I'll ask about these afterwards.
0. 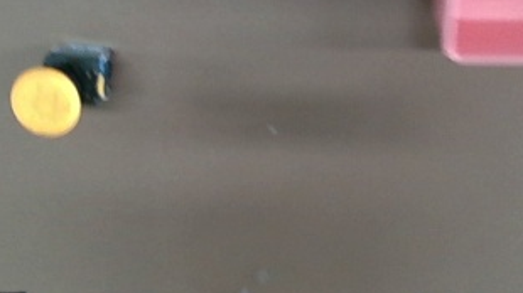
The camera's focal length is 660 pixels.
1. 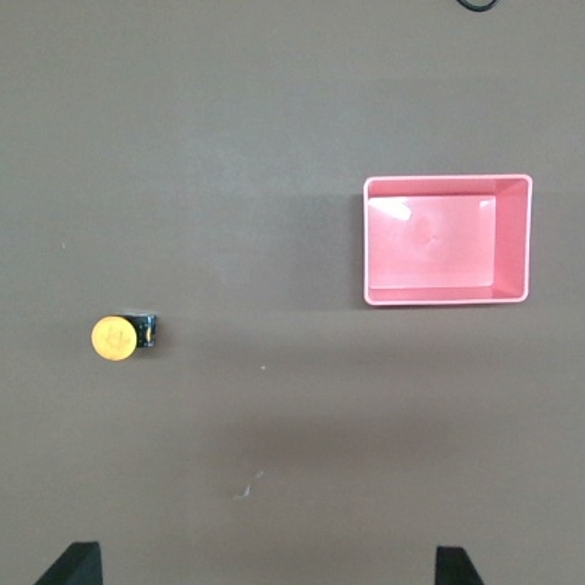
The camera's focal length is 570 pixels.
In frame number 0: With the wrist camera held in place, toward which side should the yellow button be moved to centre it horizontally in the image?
right

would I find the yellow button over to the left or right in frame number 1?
left

